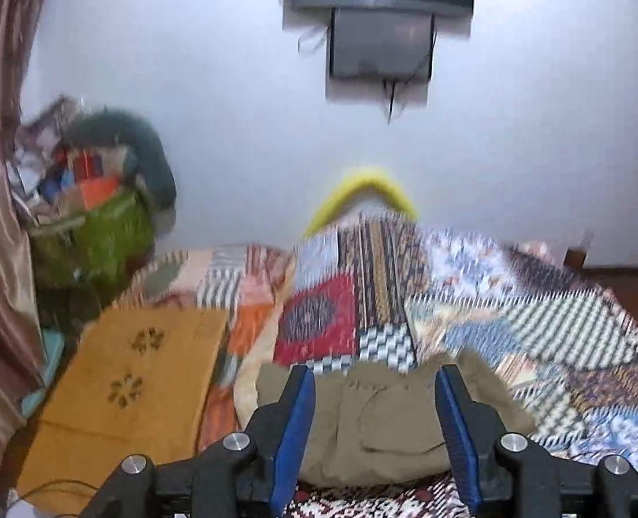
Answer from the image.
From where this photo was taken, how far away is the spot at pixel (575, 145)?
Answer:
1347 mm.
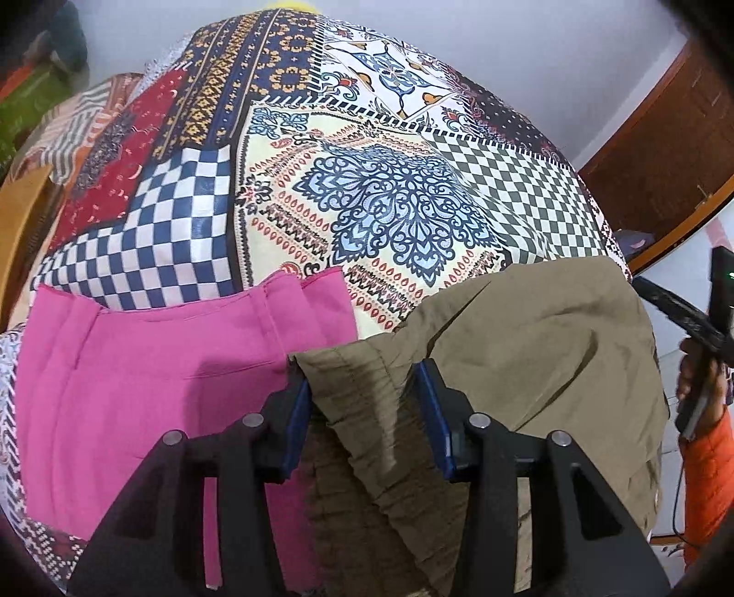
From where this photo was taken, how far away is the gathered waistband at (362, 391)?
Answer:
115 mm.
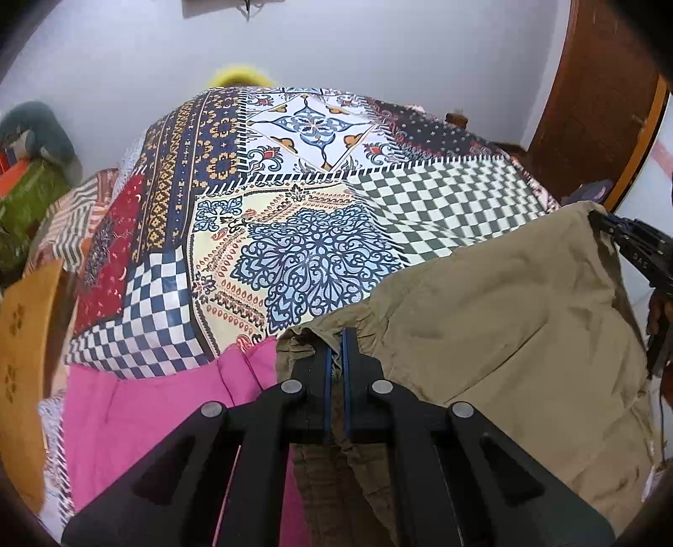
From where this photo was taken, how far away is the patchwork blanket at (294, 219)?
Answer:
227 mm.
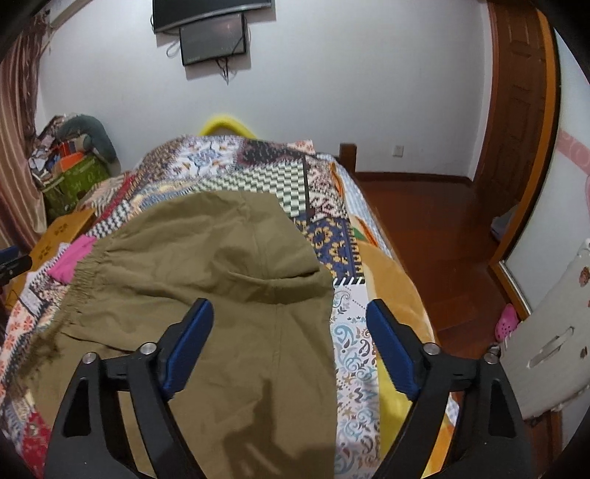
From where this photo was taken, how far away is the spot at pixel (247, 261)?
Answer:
268 mm.
